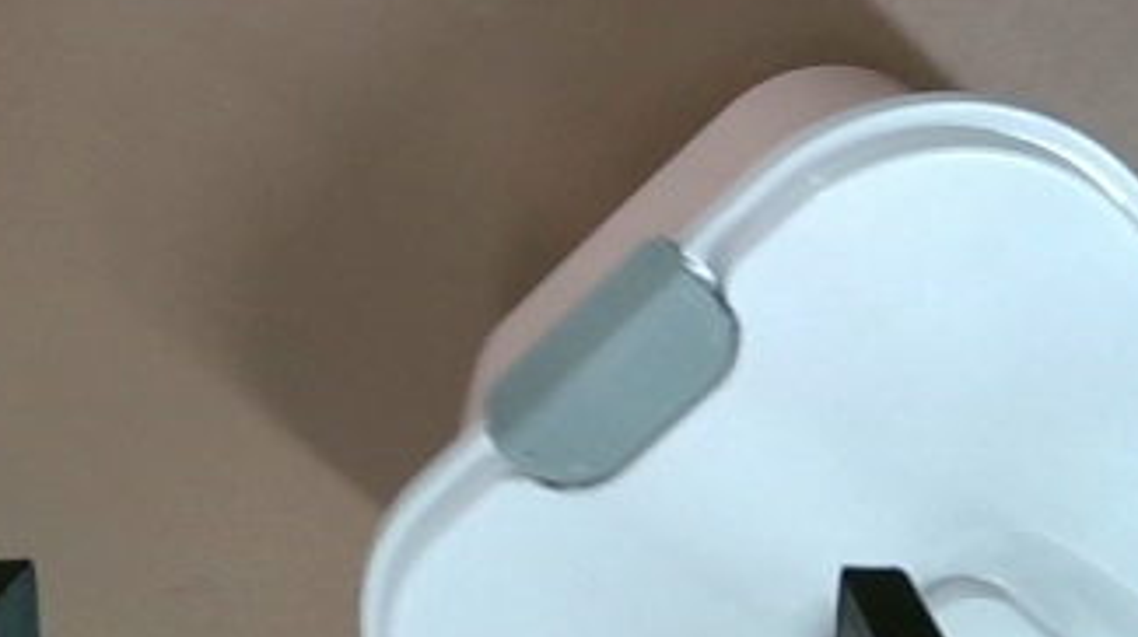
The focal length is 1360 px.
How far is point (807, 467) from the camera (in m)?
0.33
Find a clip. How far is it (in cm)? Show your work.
Pixel: (611, 365)
Edges: (515, 471), (714, 280)
Size in the image = √((714 − 515)² + (471 − 280)²) = 276 px
Real size ≈ 6.7 cm
Distance = focal length × real size / size in the image = 1360 × 6.7 / 276 = 33.0 cm
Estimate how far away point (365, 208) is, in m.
0.48
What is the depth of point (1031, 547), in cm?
33.8
